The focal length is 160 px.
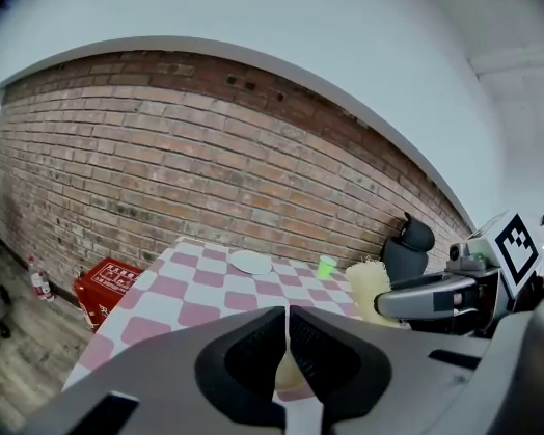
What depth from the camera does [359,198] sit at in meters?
0.689

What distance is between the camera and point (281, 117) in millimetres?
564

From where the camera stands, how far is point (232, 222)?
0.626 metres

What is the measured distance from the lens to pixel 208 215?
1.986 ft

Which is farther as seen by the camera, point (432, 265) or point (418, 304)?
point (432, 265)

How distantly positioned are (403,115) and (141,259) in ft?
4.232

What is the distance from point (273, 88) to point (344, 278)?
879 millimetres

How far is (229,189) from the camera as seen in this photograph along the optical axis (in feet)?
1.959

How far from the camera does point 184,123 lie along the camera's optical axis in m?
0.515

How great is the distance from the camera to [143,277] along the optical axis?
0.322 meters

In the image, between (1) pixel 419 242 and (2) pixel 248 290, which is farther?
(1) pixel 419 242

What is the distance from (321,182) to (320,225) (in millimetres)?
195

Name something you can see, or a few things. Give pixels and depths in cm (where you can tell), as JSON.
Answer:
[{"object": "bowl", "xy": [290, 371]}, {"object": "scrubber", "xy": [370, 283], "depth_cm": 13.5}]

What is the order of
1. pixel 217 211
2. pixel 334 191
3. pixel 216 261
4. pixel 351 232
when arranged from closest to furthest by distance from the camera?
1. pixel 216 261
2. pixel 217 211
3. pixel 334 191
4. pixel 351 232

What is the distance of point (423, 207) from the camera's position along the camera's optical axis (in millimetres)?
780

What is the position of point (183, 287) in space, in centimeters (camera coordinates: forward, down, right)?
(34.8, 16.9, -22.5)

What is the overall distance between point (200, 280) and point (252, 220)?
313mm

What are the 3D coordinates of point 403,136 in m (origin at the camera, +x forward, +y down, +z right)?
(0.502, -0.359, 0.543)
